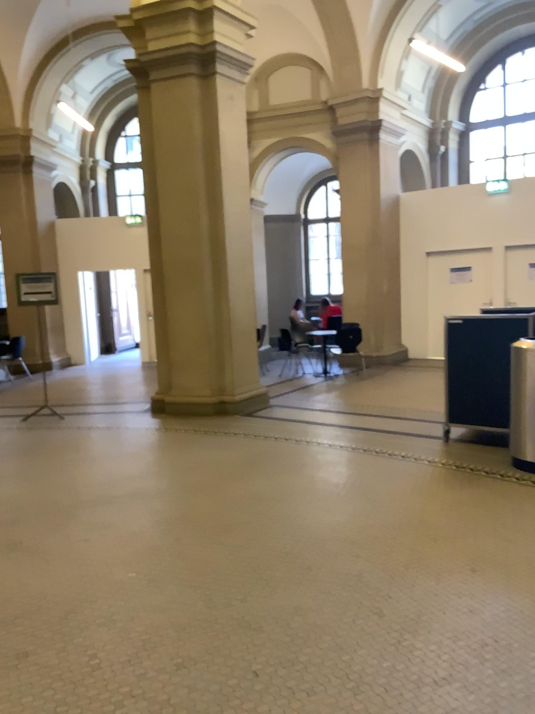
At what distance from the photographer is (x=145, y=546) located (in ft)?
11.8

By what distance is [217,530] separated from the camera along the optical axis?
12.5 feet

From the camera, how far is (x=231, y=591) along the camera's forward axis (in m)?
3.04

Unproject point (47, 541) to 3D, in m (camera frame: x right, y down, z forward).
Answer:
(-1.37, 1.20, 3.74)

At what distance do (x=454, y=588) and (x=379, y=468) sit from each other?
1.88m

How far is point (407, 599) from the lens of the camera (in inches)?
114

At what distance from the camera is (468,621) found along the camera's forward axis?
2701 millimetres

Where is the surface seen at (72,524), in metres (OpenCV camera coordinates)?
(-1.29, 1.16, 3.97)

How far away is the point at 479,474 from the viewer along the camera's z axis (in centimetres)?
460

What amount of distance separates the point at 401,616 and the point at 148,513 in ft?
6.48

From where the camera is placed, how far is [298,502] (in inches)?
166

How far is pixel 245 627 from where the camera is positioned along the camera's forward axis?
272 cm

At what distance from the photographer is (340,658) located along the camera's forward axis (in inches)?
97.5

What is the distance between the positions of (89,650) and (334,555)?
4.59 feet

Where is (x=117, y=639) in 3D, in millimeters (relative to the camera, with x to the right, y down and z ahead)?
(-669, 1296, 2684)
